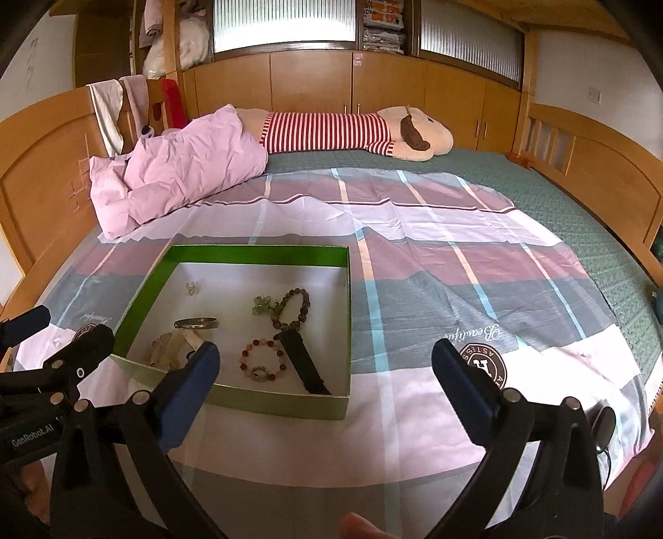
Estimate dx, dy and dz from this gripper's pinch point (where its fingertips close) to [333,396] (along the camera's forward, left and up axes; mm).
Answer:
(57, -4, -65)

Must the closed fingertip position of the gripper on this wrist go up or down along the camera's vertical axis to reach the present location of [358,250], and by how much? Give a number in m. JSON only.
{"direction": "up", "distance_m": 0.070}

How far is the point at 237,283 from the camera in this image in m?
0.38

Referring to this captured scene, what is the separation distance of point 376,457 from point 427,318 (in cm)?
20.0

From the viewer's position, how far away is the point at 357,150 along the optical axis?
979mm

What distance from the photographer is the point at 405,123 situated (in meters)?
0.87

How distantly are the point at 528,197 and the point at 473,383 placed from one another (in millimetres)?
1008

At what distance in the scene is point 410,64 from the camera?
2.947 feet

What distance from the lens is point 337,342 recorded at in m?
0.31

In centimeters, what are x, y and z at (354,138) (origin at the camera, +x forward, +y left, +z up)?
(93.1, -10.7, 52.8)

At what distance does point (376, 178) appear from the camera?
690mm

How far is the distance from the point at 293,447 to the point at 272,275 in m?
0.24

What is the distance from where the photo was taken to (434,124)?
0.91m

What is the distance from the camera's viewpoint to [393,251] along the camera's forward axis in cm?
42.0

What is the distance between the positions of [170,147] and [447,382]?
2.623 feet

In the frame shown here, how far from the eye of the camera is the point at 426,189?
666 millimetres

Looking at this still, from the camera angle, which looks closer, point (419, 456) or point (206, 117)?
point (419, 456)

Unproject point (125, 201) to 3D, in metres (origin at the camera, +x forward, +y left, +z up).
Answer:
(0.471, 0.506, 0.169)

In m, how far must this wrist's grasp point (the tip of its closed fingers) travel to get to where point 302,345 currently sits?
0.15

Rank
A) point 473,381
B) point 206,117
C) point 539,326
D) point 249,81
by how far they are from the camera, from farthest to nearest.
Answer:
point 249,81 > point 206,117 > point 539,326 > point 473,381

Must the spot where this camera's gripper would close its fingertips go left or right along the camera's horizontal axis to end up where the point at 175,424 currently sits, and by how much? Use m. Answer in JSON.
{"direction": "left", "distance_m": 0.051}

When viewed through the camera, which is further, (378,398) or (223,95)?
(223,95)

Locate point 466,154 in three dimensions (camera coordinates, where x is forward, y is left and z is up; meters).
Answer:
(1.073, -0.710, 0.590)

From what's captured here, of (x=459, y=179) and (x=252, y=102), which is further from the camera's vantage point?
(x=252, y=102)

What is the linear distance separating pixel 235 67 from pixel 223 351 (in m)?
1.24

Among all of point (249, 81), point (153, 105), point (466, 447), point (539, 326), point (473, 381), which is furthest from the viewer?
point (249, 81)

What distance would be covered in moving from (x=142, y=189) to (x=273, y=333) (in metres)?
0.53
